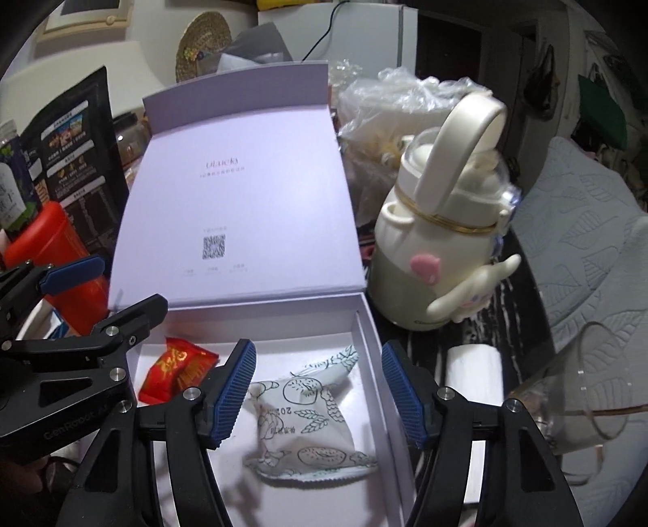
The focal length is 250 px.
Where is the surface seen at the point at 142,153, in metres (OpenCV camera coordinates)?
(-0.310, -0.215, 0.317)

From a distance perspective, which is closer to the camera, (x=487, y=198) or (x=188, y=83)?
(x=487, y=198)

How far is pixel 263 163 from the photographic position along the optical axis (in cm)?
21.0

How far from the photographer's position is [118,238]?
0.603 feet

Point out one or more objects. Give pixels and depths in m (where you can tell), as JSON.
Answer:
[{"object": "pale patterned packet", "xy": [308, 426], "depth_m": 0.118}, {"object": "red candy packet", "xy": [178, 369], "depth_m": 0.161}, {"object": "box", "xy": [377, 345]}, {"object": "clear cup", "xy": [583, 389]}, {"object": "cream kettle-shaped bottle", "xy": [438, 243], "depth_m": 0.141}]

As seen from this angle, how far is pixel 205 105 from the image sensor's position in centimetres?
21.7

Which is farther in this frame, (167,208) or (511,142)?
(511,142)

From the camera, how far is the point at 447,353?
20.2 centimetres

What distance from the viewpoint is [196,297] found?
17.2 centimetres

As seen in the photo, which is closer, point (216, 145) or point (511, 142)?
point (216, 145)

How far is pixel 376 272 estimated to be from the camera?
0.660 feet

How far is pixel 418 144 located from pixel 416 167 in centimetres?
2.4

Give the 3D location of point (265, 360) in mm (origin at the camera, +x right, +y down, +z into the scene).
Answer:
(-45, 71, 199)

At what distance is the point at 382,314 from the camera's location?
0.232 m

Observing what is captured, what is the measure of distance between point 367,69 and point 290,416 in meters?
0.857

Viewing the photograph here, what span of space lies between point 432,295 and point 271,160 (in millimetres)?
179

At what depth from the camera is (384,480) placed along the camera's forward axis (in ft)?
0.416

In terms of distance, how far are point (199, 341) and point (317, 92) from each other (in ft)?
0.951
